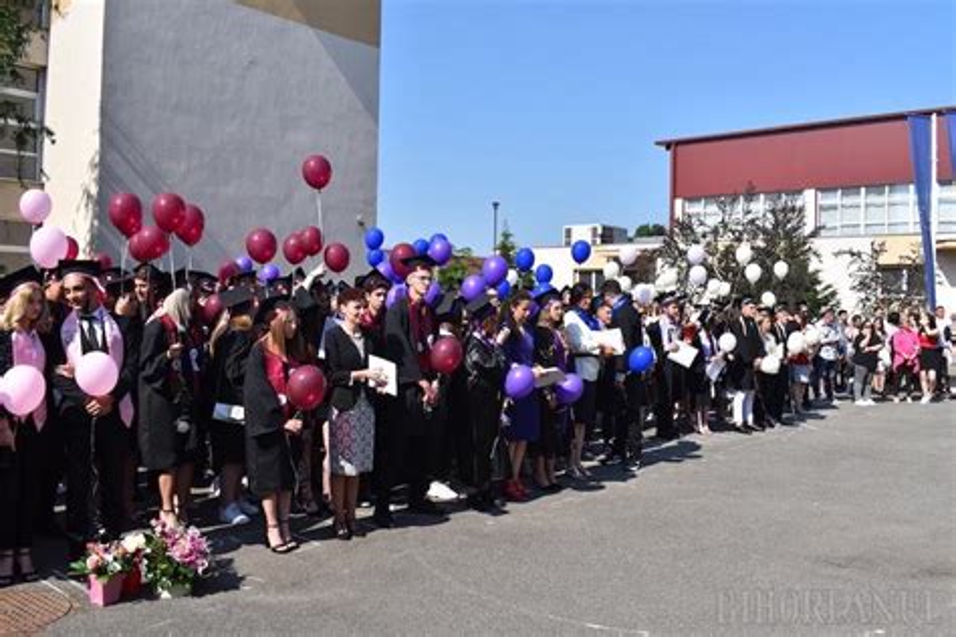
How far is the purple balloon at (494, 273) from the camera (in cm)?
1018.8
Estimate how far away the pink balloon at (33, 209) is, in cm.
806.2
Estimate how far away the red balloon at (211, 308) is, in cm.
776.2
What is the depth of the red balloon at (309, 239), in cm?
1039.8
